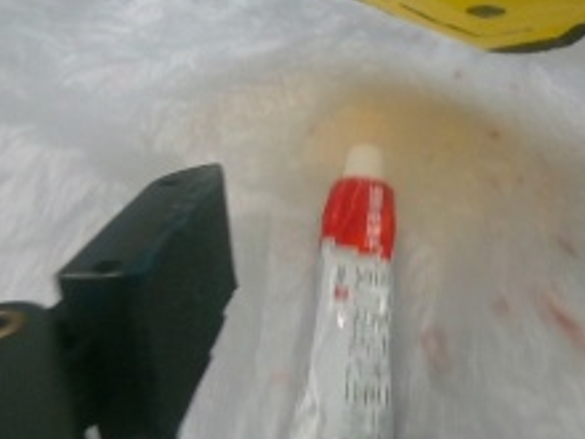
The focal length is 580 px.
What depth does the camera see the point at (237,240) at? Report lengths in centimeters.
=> 18.6 centimeters
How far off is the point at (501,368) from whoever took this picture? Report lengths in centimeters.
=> 16.0 centimeters
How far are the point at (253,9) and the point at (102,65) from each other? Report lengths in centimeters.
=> 7.3 centimeters
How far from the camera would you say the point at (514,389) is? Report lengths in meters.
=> 0.156 meters
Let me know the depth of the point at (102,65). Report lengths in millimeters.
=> 235 millimeters
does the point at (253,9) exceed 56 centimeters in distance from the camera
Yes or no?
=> no
